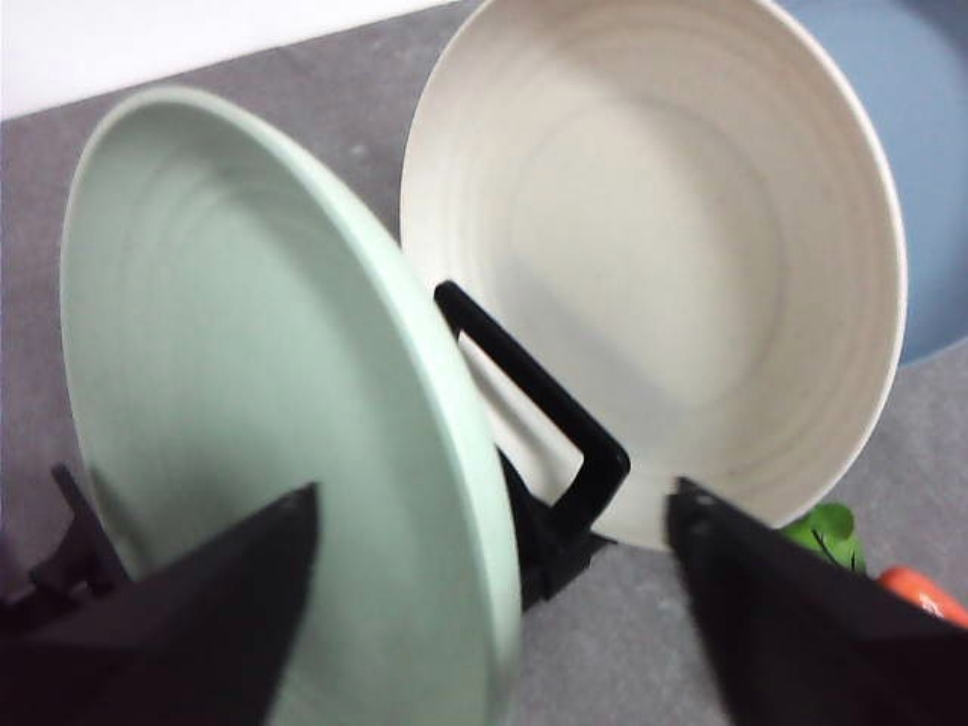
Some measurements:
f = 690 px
Left/right direction to push the blue plate at (899, 49) to the green plate at (260, 348): left.
the depth move for the green plate at (260, 348) to reach the blue plate at (899, 49), relative to the camera, is farther
Toward the green plate at (260, 348), the blue plate at (899, 49) must move in the image in this vertical direction: down.
